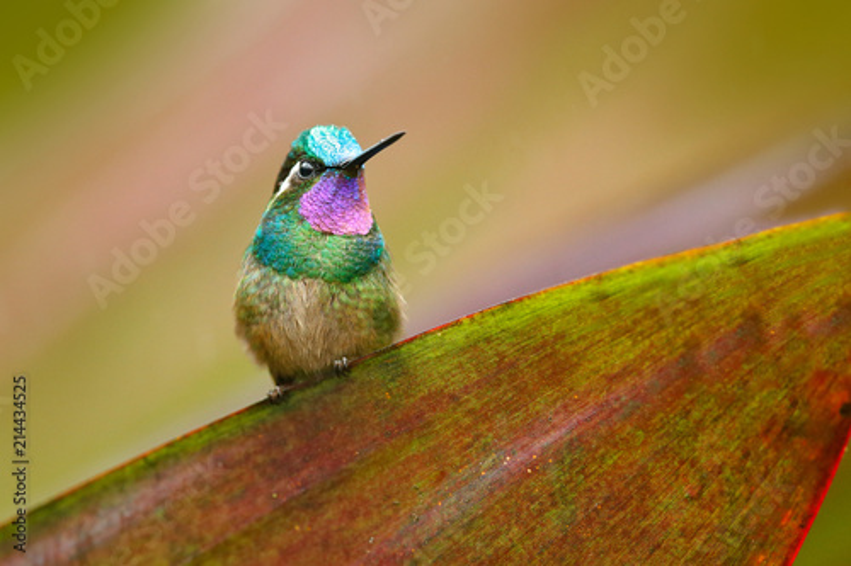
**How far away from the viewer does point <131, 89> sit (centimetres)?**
Roughly 23.9cm.

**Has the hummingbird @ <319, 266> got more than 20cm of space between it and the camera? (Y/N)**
Y

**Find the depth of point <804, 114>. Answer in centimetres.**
I'd say 21.8cm.

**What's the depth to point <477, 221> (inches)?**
9.4in from the camera.

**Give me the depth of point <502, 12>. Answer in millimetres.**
Around 249mm.

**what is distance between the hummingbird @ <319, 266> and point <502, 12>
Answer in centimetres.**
Straight line: 7.2cm.

